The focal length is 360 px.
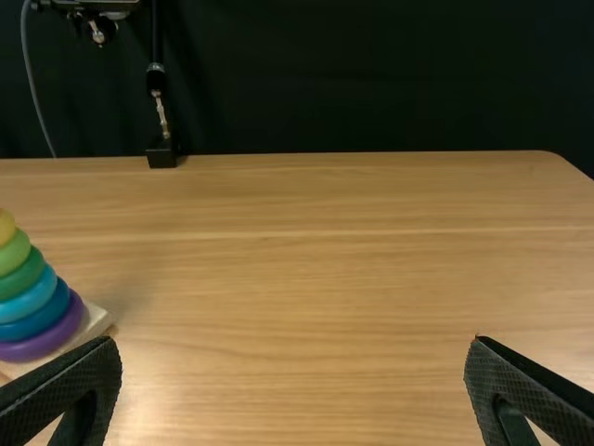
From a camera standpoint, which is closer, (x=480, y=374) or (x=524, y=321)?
(x=480, y=374)

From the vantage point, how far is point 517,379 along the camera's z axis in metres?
0.072

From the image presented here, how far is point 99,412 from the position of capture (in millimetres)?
85

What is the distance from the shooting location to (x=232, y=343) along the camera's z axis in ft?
1.113

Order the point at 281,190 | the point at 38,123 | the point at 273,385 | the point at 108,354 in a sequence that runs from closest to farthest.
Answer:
the point at 108,354 → the point at 273,385 → the point at 281,190 → the point at 38,123

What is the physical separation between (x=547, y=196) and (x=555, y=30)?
313mm

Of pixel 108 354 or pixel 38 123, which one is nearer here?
pixel 108 354

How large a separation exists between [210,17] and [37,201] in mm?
419

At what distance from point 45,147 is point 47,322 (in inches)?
24.68

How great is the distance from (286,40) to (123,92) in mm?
333

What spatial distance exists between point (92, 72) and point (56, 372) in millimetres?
767

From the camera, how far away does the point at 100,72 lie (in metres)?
0.683

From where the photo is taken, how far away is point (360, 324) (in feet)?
1.158

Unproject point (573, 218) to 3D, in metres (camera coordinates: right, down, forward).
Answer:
(0.382, -0.008, 0.483)

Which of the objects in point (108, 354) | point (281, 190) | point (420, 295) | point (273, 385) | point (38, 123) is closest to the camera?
point (108, 354)

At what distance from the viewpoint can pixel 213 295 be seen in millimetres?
386

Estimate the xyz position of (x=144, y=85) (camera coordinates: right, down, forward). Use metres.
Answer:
(-0.284, -0.268, 0.692)

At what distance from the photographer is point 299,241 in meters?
0.455

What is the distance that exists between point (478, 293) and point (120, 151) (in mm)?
728

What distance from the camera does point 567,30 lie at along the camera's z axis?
2.001 feet

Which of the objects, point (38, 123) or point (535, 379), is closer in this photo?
point (535, 379)

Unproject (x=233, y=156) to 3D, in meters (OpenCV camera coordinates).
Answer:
(-0.104, -0.122, 0.648)

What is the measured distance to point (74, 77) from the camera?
0.690 metres
